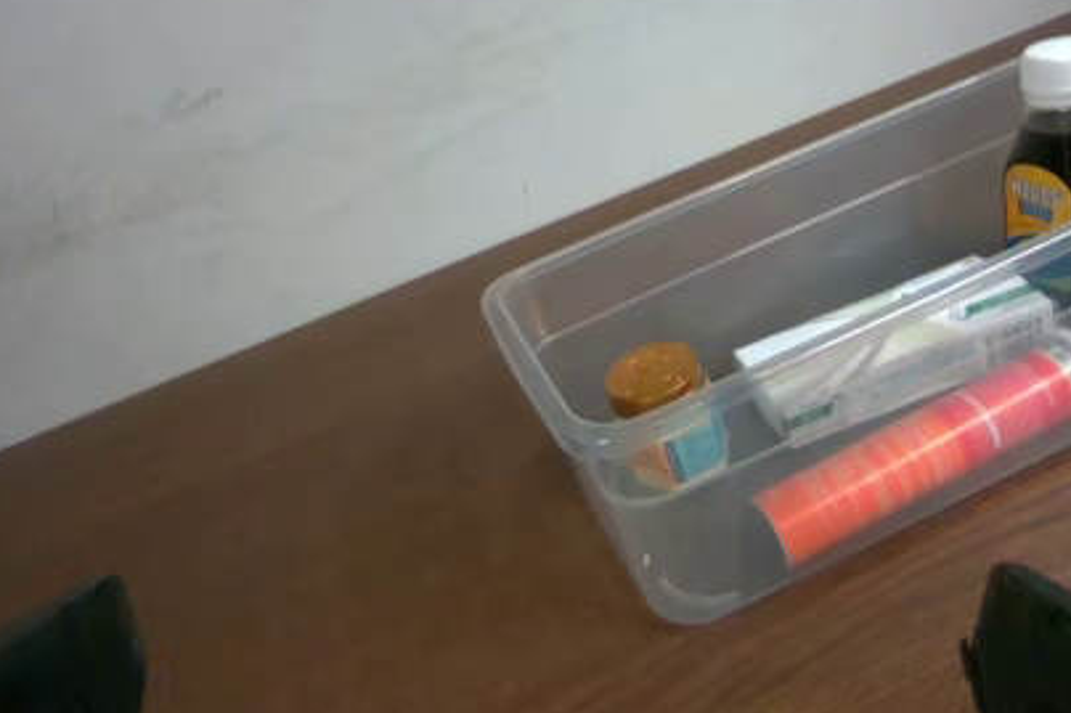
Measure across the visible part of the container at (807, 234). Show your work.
True size: about 15.8 cm
Opposite edges: (909, 107), (1066, 446)
Apparent size = sqrt((1066 - 909)^2 + (446 - 107)^2) = 374 px
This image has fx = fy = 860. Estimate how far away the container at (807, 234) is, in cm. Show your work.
Distance = focal length * true size / apparent size = 860 * 15.8 / 374 = 36.3 cm
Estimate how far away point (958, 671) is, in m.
0.261
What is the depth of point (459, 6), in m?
0.577
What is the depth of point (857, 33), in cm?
66.6
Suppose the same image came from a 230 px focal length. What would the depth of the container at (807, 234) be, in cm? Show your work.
Distance = focal length * true size / apparent size = 230 * 15.8 / 374 = 9.7 cm
